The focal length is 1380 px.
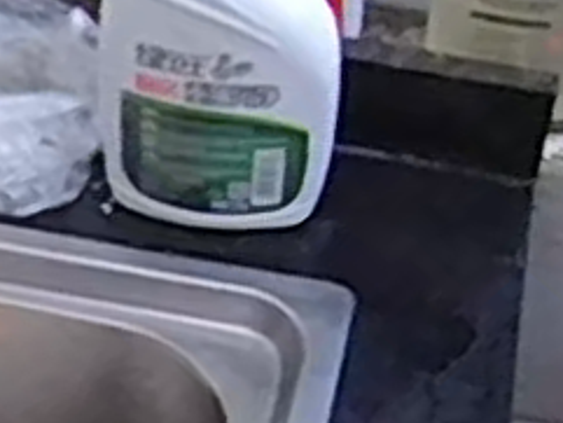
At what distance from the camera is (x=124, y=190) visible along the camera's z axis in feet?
2.04

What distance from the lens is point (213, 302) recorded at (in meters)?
0.59

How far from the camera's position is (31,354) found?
627mm

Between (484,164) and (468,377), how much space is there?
0.14m

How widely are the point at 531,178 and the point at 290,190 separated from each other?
0.437 ft

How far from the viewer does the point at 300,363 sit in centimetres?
56.8

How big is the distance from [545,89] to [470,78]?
0.126ft

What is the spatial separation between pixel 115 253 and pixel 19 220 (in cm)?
4.8

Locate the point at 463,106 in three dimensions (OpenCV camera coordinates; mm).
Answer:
(85, -49, 646)

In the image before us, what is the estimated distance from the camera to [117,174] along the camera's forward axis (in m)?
0.62

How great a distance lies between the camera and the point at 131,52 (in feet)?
1.87

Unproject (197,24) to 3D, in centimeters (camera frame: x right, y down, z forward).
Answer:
(-3.3, -7.4, 55.3)

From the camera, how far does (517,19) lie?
0.67 meters

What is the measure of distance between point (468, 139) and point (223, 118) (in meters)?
0.14

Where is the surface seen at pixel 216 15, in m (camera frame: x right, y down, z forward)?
(-0.025, -0.077, 0.549)

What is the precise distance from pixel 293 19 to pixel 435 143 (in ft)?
0.43

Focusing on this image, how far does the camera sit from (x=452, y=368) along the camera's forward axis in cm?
57.1

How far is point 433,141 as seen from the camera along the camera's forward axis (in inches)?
26.15
